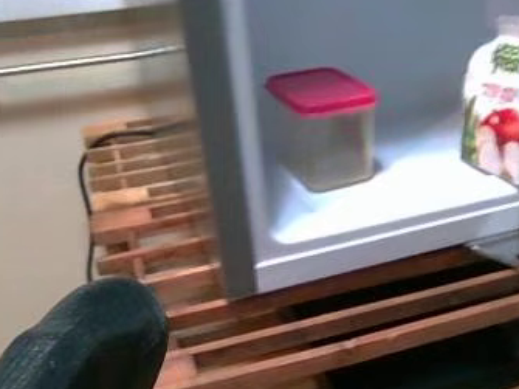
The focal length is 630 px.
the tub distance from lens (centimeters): 43.2
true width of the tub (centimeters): 7.4
